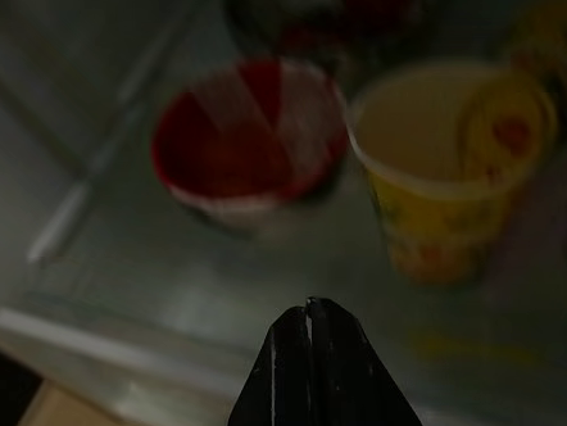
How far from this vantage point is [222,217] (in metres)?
0.285

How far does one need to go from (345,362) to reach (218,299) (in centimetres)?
24.2

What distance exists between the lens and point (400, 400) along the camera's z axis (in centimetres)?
7.8

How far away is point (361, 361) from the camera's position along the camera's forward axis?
8.2 centimetres

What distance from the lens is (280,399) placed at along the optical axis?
76 mm

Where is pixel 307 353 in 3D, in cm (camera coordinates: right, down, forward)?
(0.4, 2.3, 8.5)

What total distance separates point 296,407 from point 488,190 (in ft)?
0.567

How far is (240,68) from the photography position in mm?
318

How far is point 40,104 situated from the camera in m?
0.370

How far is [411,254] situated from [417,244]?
1.2 centimetres

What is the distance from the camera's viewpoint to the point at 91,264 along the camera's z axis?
361 mm

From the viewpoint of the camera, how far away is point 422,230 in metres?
0.248

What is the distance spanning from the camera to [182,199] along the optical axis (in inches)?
11.07

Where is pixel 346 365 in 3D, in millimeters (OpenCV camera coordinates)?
(10, 24, 81)

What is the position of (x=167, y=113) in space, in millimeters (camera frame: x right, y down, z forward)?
(-71, -61, 316)
